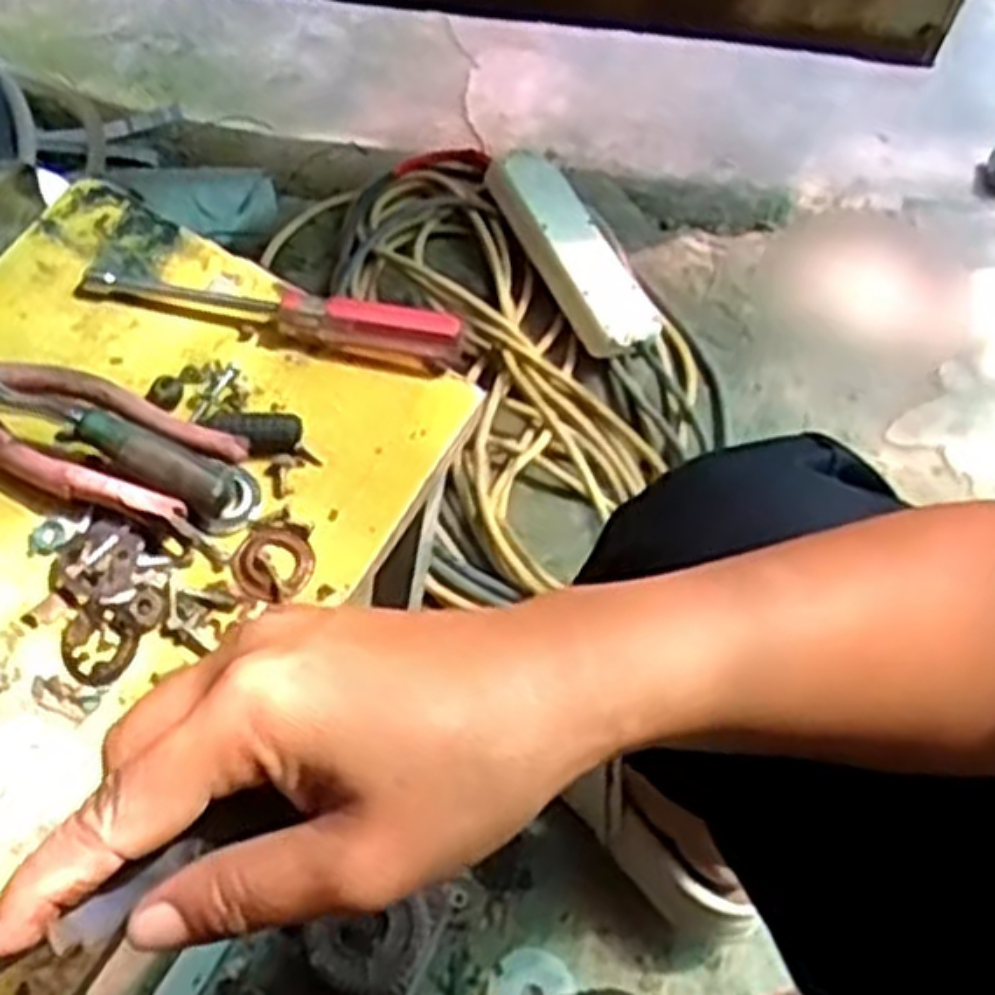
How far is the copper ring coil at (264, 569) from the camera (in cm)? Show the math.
Edge pixels: (230, 562), (315, 562)
Real span across the line of sight ~ 3.6 cm
Span in the image = 315 - 230 = 85 px
Focal length ~ 1220 px
Distance from the camera = focal length * real span / span in the image = 1220 * 3.6 / 85 = 51.7 cm
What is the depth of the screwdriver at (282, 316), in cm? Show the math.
Edge pixels: (77, 288), (461, 346)
Real span across the line of sight ~ 18.1 cm
Span in the image = sqrt((461 - 77)**2 + (346 - 288)**2) = 388 px
Distance from the camera = focal length * real span / span in the image = 1220 * 18.1 / 388 = 56.9 cm
